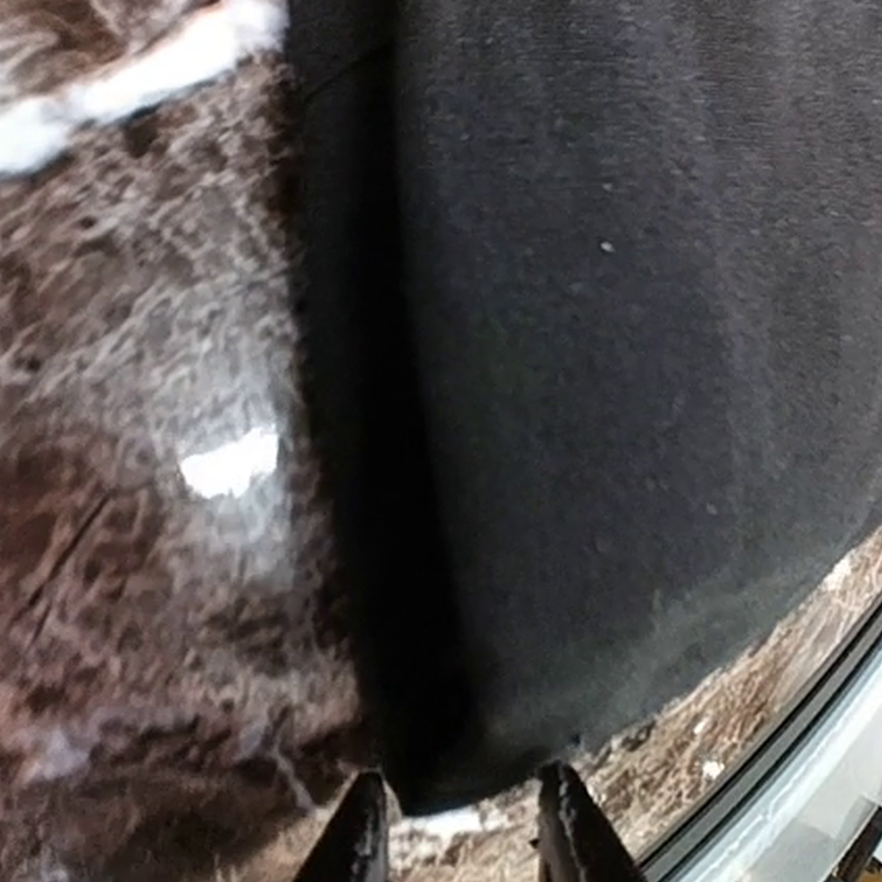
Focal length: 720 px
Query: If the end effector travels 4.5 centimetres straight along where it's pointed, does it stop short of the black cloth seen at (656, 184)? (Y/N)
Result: N
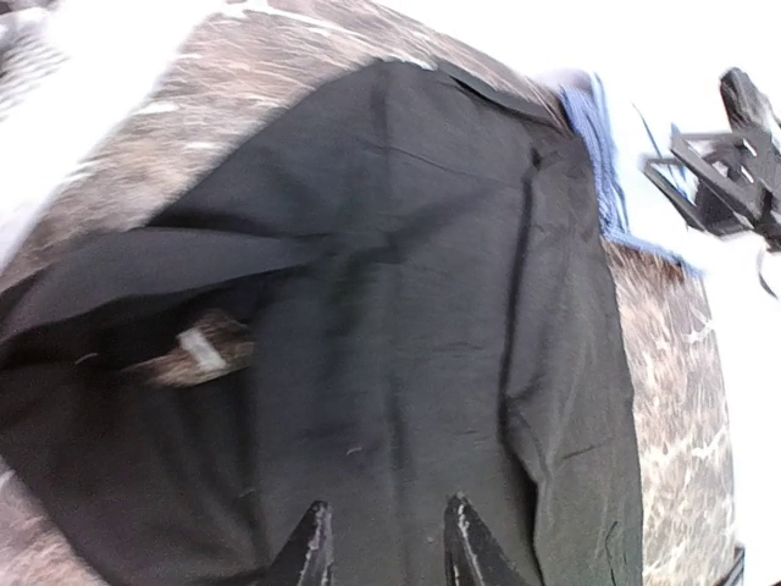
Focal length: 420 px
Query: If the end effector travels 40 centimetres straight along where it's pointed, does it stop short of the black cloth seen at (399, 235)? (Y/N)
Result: N
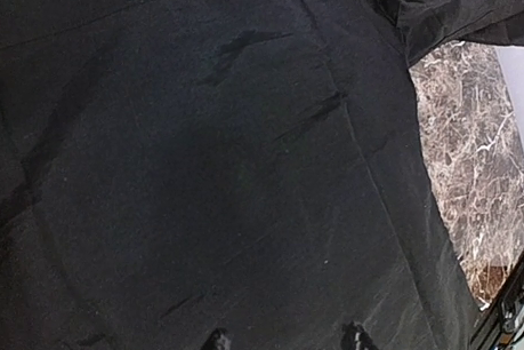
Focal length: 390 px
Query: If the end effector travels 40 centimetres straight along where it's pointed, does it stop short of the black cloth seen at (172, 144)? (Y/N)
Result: N
